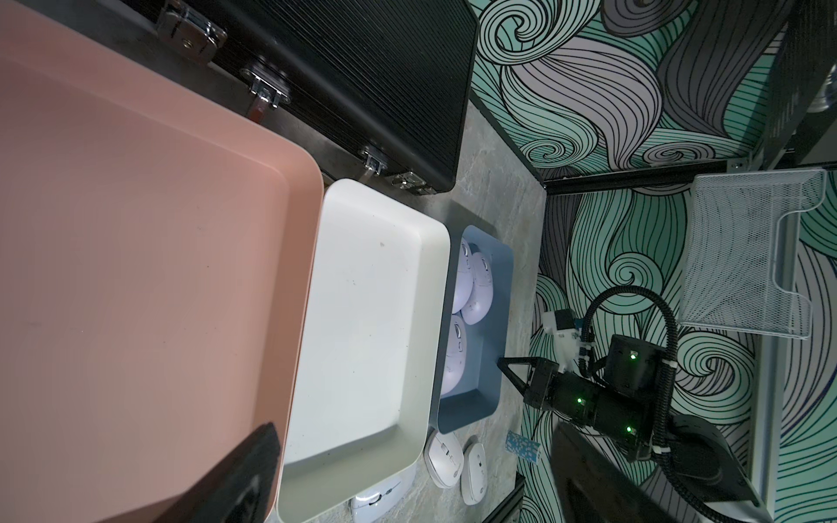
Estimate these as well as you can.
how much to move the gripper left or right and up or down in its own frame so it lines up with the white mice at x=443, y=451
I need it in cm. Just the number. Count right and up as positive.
4.4, -33.2

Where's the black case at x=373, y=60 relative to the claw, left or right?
left

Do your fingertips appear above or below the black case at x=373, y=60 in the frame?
below

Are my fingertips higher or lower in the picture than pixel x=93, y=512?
higher

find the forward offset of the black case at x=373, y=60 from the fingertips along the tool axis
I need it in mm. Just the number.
220

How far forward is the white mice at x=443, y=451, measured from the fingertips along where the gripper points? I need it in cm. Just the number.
20.7

